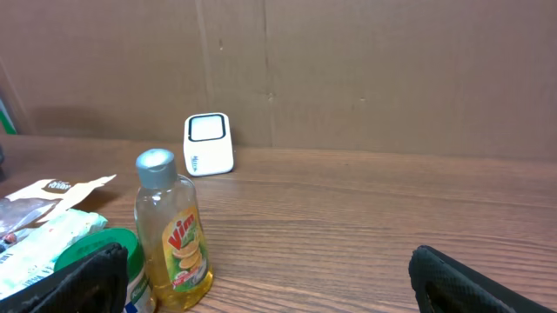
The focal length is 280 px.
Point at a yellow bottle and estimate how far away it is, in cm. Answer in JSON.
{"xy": [178, 266], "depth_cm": 26.4}
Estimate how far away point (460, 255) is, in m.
0.335
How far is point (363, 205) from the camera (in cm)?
43.5
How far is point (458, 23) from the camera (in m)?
0.468
